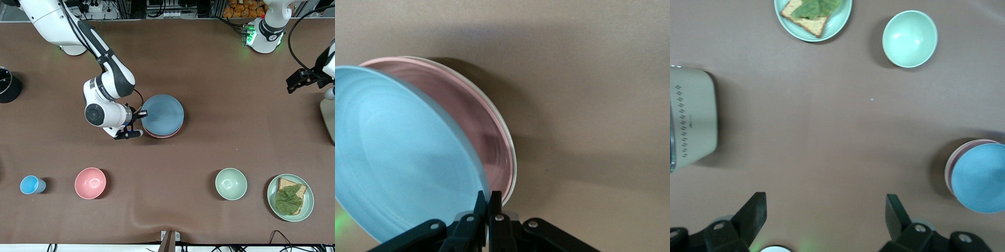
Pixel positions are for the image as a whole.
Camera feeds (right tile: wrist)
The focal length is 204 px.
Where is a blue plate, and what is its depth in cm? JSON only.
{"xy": [981, 178], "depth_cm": 58.1}
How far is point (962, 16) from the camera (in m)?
0.54
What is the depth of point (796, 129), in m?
0.60
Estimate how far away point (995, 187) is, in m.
0.57
